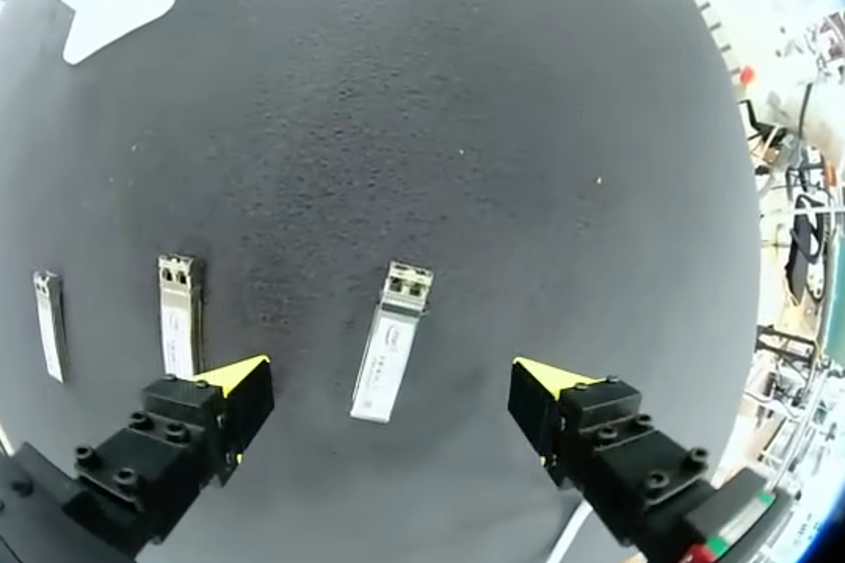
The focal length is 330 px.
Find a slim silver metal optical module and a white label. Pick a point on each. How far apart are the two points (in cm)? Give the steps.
Slim silver metal optical module: at (400, 309), depth ≈ 10.4 cm
White label: at (386, 356), depth ≈ 10.5 cm
Offset across the image ≈ 1.7 cm
Depth offset = 10.5 − 10.4 = 0.1 cm
Distance = √(offset across the image² + depth offset²) = √(1.7² + 0.1²) = 1.7 cm
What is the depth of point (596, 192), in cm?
11.6
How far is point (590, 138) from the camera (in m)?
0.116
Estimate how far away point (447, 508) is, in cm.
11.4
